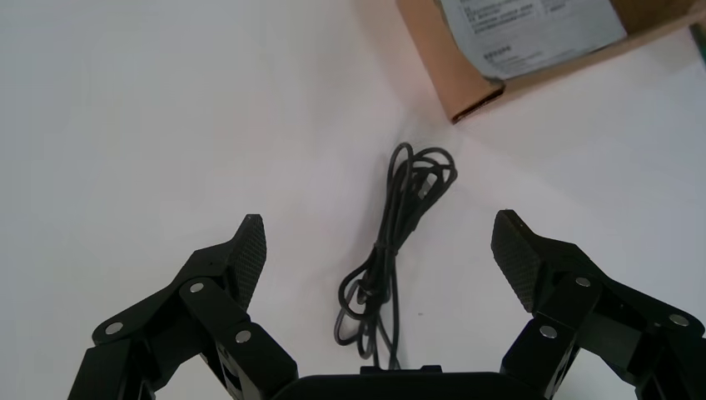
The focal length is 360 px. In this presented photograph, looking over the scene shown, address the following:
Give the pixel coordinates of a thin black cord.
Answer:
[387, 233]

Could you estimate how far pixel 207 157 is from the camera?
0.191 meters

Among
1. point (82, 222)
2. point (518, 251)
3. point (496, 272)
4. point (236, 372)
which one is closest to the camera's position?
point (236, 372)

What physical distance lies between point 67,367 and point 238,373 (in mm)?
145

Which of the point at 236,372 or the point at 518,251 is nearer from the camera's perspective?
the point at 236,372

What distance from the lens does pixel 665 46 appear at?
301 millimetres

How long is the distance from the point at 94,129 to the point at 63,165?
22mm

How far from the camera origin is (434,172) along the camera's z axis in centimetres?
21.7

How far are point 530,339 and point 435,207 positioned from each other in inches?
5.91

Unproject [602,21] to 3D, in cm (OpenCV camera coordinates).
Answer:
(19.0, -14.1, 27.6)

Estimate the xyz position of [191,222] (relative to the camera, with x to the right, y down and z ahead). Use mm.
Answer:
(-84, 9, 185)

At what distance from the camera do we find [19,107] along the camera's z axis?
17.0 cm

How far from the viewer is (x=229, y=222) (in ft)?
0.624

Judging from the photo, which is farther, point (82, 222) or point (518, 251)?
point (82, 222)

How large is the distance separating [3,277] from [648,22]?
1.402 ft

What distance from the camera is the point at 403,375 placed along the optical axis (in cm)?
6.7

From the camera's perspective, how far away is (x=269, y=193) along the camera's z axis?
0.198 meters

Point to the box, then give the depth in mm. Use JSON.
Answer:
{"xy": [465, 87], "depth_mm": 199}

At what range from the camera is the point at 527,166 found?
0.810ft
